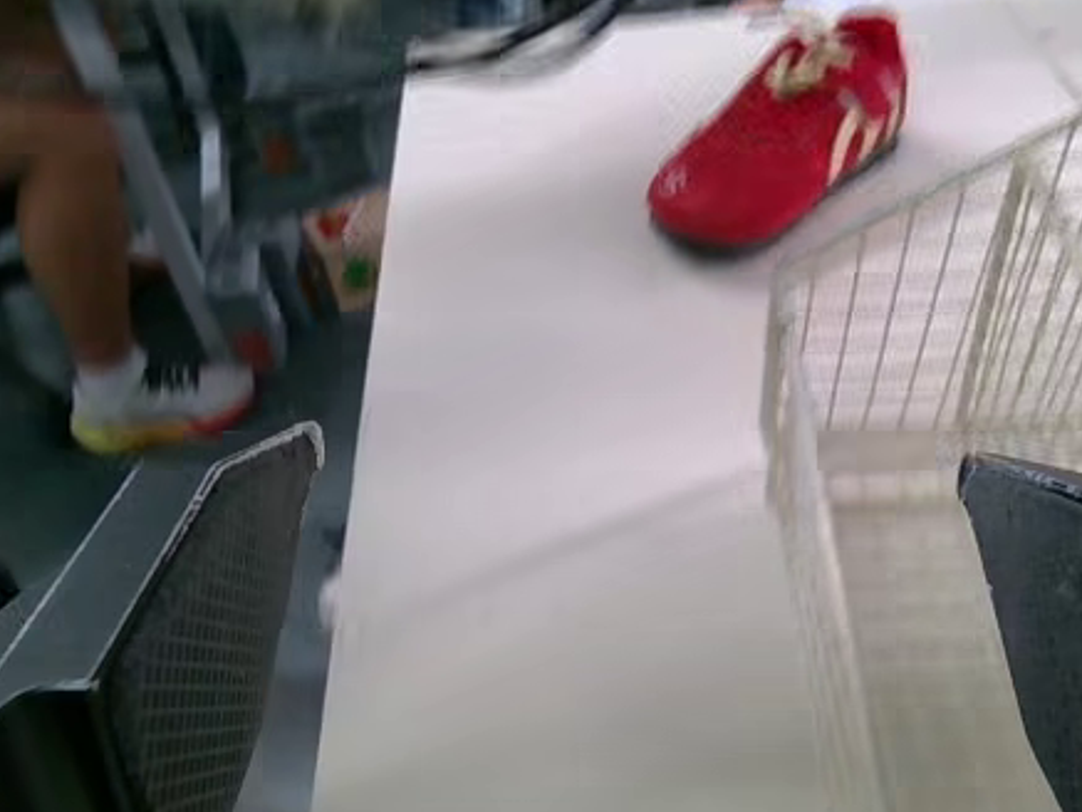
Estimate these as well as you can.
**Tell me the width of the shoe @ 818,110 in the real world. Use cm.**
approximately 6.4cm

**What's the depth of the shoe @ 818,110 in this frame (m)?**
approximately 0.441m

